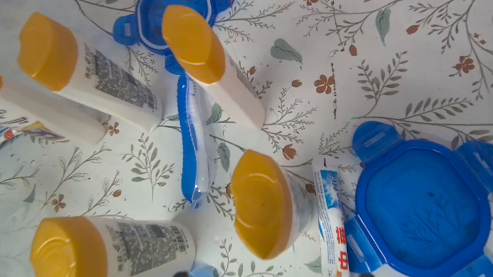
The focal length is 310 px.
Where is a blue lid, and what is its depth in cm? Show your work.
Pixel: (421, 226)
Opposite edges: (357, 211), (490, 221)
Size in pixels = sqrt((490 - 357)**2 + (221 - 211)**2) = 133 px
Actual size ~ 8.6 cm
Distance = focal length * actual size / size in pixels = 310 * 8.6 / 133 = 20.0 cm
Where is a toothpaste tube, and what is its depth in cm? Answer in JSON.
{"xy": [331, 220], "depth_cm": 21.4}
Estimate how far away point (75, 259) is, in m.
0.137
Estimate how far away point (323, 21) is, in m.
0.281
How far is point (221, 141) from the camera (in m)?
0.268
